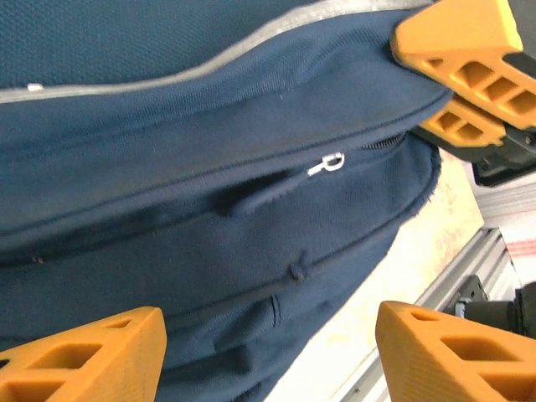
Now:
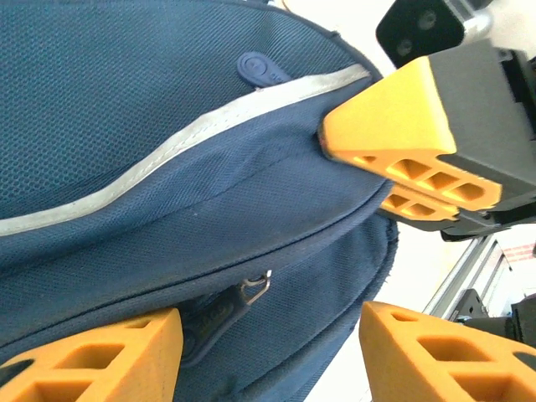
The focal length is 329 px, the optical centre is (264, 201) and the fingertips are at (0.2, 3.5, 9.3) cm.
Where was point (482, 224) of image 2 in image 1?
[526, 148]
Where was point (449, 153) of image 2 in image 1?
[516, 51]
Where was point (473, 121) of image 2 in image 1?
out of view
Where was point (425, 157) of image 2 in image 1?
[491, 58]
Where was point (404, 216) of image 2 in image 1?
[451, 142]
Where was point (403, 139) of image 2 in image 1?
[473, 37]
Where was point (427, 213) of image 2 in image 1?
[474, 136]
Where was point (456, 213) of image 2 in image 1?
[503, 134]
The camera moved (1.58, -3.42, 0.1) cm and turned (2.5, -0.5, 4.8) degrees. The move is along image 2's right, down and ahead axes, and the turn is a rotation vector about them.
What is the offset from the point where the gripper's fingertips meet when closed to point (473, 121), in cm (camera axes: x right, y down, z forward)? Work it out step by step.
Same point in image 1: out of view, so can't triangulate
Depth by eye ≈ 9.8 cm
Right of the camera = (x - centre x) × depth / focal length = (473 - 264) × 9.8 / 329 = 6.2 cm
Down from the camera = (y - centre y) × depth / focal length = (121 - 201) × 9.8 / 329 = -2.4 cm
From the fingertips = (right, down, depth) - fingertips = (6.2, -2.4, 9.8) - (0.2, 3.5, 9.3) = (6.0, -5.9, 0.5) cm
Between the fingers? no
